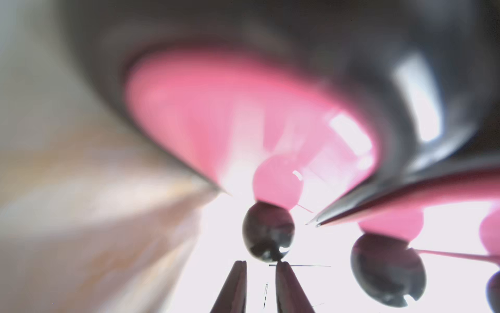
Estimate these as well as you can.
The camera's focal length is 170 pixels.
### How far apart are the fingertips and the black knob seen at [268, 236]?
2.3 cm.

